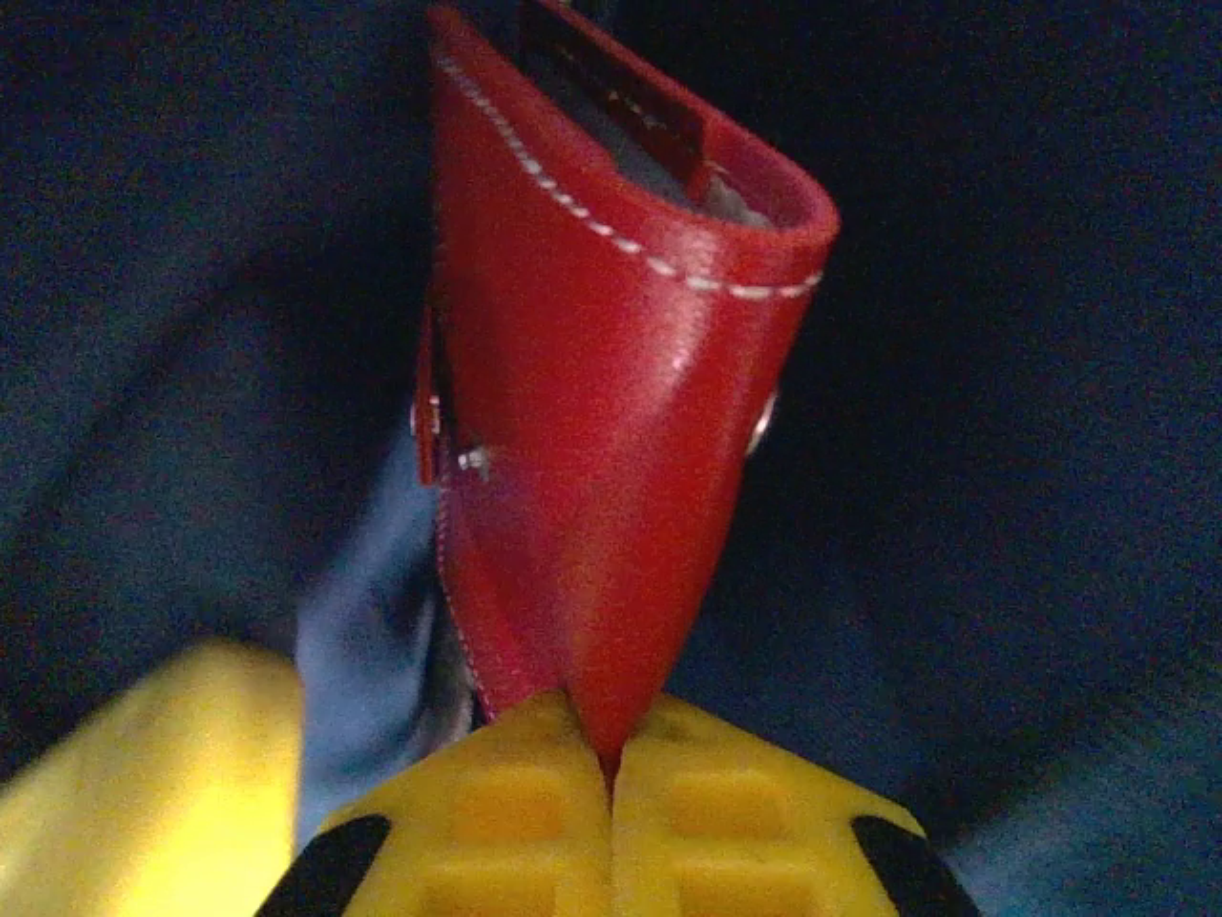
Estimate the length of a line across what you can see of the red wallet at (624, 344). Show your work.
Physical size ≈ 7.0 cm
Endpoints: (608, 763), (636, 58)
Size in the image = √((636 - 608)² + (763 - 58)²) = 706 px
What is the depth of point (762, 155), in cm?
6.2
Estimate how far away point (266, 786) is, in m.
0.09
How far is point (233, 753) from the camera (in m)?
0.09
